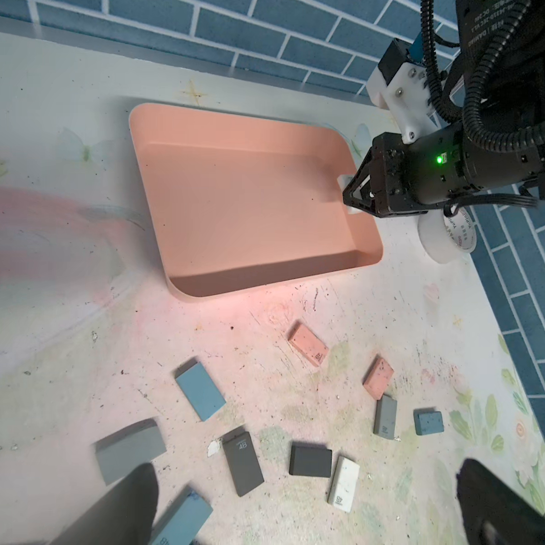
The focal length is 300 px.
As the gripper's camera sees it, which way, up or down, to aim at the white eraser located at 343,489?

Down.

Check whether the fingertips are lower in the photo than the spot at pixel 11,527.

No.

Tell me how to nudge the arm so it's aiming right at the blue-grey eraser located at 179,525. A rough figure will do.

Left 10 centimetres and down 18 centimetres.

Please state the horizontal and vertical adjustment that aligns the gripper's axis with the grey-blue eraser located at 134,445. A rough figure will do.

Left 14 centimetres and down 12 centimetres.

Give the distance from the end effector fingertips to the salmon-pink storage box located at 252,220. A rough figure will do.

30 centimetres.

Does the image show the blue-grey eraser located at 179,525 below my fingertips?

Yes.

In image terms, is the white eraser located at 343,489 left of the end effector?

No.

